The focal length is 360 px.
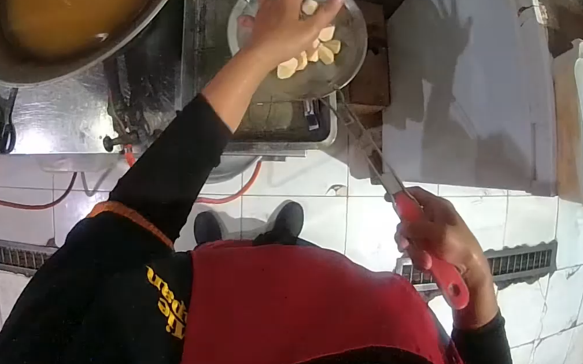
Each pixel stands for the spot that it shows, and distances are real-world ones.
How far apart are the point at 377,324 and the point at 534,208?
5.749ft

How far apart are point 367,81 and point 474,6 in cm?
55.7

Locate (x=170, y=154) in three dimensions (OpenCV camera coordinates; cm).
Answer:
(-12.2, -2.8, 34.4)

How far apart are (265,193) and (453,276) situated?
1017mm

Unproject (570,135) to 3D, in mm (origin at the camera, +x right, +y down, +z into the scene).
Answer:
(417, -63, 404)

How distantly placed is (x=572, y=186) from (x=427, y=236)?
0.27 meters

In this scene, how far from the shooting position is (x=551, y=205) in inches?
60.33

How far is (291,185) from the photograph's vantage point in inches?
52.23

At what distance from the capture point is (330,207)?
1.39 m

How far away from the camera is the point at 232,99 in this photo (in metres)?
0.35

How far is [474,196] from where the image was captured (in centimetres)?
145.2

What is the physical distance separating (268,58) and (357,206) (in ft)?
3.69

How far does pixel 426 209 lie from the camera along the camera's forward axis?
397mm

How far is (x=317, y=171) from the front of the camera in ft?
4.40

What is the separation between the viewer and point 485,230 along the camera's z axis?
4.884 ft

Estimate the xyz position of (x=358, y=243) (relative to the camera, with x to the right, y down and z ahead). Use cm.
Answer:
(26.9, 24.6, 140.0)

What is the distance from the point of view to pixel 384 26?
1149 mm
